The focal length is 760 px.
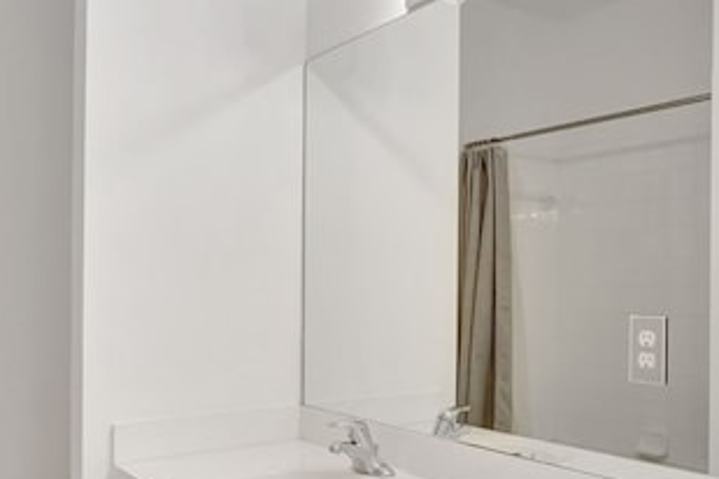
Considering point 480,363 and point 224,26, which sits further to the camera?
point 224,26

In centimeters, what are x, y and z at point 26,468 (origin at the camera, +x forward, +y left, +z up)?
(273, 114, -80)

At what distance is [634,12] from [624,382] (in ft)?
2.23

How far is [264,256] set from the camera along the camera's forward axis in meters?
2.21

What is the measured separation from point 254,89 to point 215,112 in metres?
0.15

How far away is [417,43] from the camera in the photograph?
6.33 feet

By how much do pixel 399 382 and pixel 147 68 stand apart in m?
1.03

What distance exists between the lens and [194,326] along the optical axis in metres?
2.08

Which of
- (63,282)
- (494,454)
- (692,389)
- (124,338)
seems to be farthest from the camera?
(63,282)

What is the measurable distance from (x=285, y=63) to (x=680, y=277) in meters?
1.42

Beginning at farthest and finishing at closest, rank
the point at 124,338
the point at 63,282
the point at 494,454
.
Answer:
the point at 63,282 > the point at 124,338 > the point at 494,454

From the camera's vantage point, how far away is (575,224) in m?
1.47

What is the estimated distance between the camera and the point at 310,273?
225cm

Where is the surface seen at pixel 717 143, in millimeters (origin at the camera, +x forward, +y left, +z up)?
(1217, -599, 162)

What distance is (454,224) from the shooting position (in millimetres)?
1779

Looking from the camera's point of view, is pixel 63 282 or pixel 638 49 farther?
pixel 63 282

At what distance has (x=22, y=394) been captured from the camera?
2746mm

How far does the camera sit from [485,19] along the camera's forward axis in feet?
5.68

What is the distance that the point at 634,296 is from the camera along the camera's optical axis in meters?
1.34

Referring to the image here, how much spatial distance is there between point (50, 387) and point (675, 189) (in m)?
2.30

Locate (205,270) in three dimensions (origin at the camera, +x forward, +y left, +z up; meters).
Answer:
(2.10, 0.40, -0.09)

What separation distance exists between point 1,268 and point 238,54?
118 centimetres

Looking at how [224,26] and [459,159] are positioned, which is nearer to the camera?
[459,159]
